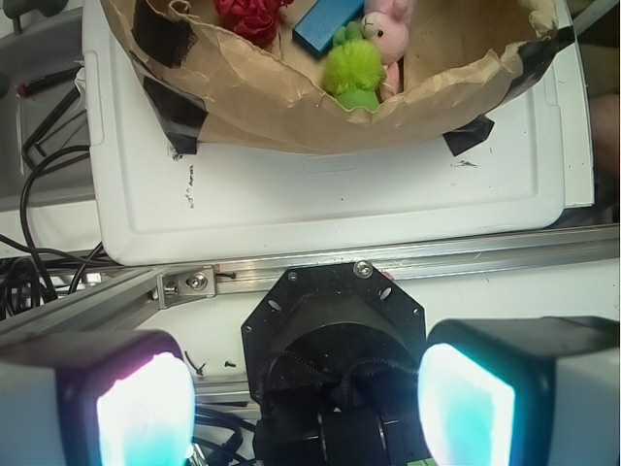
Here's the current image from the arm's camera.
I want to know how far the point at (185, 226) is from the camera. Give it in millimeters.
The camera is 303 mm from the point at (185, 226).
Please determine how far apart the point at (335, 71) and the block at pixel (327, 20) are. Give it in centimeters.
About 5.4 cm apart.
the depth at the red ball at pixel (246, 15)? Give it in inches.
Looks like 9.7 in.
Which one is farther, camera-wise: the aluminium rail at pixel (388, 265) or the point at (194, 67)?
The aluminium rail at pixel (388, 265), by depth.
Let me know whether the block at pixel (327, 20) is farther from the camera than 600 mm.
No
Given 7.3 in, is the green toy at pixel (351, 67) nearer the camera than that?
No
